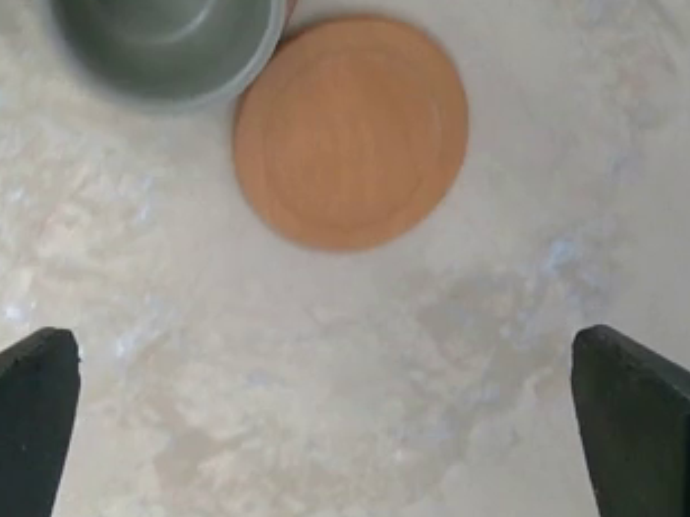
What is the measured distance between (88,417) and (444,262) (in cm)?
15.6

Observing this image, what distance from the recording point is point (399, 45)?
0.31 metres

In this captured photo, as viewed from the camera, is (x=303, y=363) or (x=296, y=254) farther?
(x=303, y=363)

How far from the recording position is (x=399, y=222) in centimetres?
34.4

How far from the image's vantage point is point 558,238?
377mm

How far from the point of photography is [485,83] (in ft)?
1.10

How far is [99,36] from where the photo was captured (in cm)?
26.4

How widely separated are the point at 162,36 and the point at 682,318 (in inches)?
10.84

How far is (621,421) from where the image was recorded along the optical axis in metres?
0.13

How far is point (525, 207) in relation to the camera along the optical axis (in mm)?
366

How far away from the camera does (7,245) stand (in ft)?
1.01

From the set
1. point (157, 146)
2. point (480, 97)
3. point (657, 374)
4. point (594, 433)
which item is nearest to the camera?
point (657, 374)

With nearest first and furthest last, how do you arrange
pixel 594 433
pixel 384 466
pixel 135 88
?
pixel 594 433 < pixel 135 88 < pixel 384 466

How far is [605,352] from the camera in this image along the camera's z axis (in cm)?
13.3

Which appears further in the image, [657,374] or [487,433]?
[487,433]

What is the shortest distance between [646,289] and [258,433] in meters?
0.19

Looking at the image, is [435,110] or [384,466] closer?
[435,110]

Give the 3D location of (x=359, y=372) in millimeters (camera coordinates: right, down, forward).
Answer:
(6, 49, 376)

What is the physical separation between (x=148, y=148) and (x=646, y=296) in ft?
0.77

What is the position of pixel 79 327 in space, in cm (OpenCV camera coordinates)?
(-10.0, 2.6, 33.1)

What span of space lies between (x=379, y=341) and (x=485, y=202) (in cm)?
7.3

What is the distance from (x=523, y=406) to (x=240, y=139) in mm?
191

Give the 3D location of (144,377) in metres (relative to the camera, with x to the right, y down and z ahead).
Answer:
(-0.079, 0.047, 0.348)
